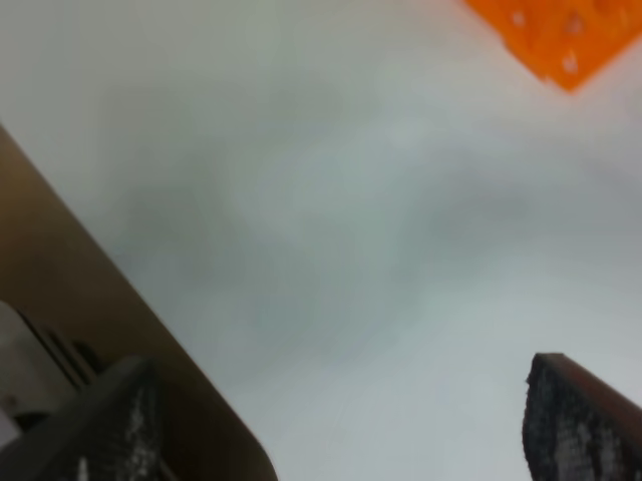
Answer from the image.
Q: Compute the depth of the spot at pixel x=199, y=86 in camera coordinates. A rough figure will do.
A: about 30 cm
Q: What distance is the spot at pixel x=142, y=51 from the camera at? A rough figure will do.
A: about 31 cm
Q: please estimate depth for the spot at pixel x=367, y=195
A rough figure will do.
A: about 29 cm
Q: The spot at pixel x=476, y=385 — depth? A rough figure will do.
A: about 26 cm
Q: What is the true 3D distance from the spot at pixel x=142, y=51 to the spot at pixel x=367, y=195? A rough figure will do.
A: about 14 cm
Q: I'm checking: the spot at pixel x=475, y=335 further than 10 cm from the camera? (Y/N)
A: Y
